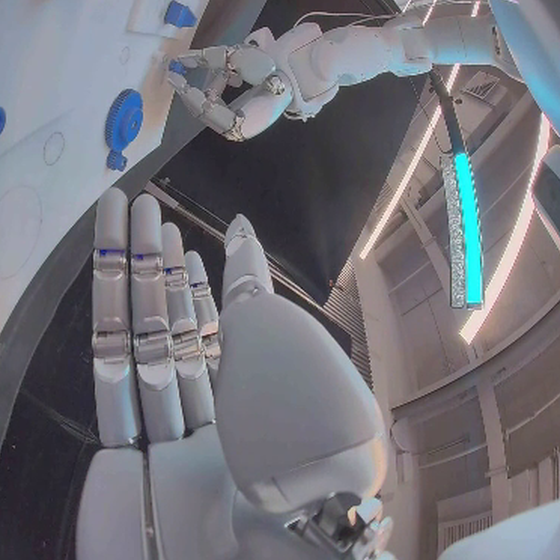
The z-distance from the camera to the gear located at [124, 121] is 0.15 meters.
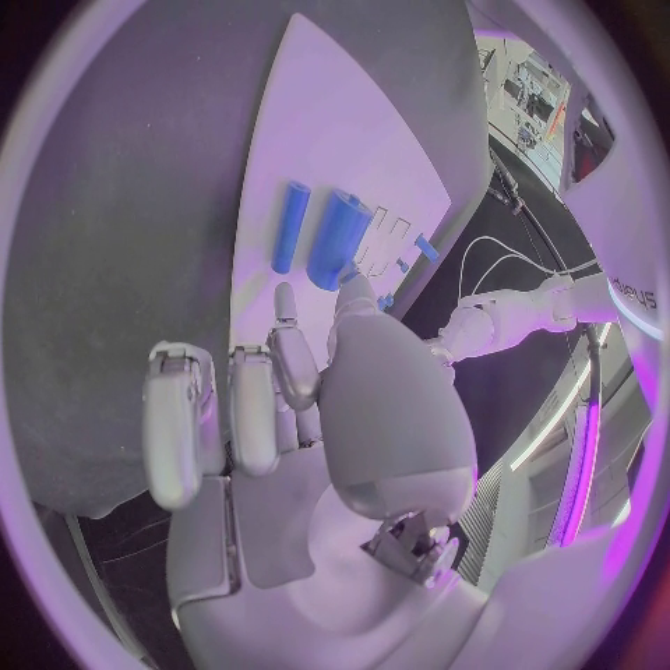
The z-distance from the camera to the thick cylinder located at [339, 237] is 0.12 meters.
